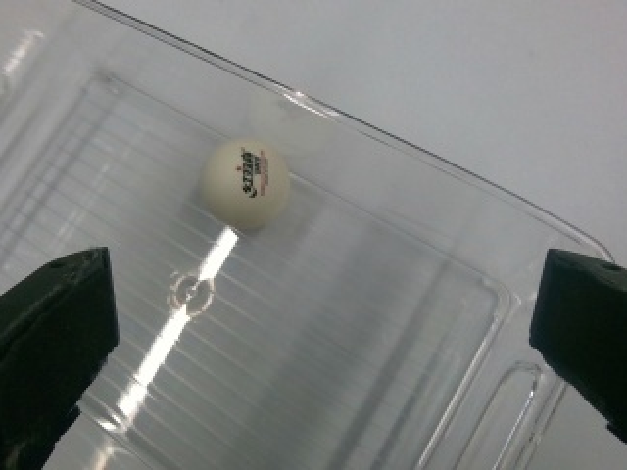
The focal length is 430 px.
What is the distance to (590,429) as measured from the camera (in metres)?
0.182

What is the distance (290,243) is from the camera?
21.0 centimetres

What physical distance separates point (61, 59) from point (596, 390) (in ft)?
0.974

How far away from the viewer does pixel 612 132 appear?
0.682ft

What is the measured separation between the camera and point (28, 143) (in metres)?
0.237

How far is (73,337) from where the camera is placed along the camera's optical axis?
6.9 centimetres

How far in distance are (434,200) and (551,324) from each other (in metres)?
0.126

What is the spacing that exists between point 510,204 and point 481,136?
0.037 metres

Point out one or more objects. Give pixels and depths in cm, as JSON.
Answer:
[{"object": "white ping-pong ball", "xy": [245, 183], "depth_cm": 17.5}]

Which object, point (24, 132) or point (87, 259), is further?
point (24, 132)

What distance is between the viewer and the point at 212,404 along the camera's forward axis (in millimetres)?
197

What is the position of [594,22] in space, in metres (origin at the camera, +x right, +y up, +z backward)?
(0.140, 0.106, -0.220)

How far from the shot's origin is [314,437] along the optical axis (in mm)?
190

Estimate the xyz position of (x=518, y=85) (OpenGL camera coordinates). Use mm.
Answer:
(101, 75, -217)

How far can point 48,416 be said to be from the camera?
0.204ft

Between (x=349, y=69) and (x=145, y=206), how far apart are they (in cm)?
13.1

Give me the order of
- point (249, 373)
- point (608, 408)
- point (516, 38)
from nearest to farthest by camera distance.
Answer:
1. point (608, 408)
2. point (249, 373)
3. point (516, 38)

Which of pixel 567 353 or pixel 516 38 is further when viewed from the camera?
pixel 516 38
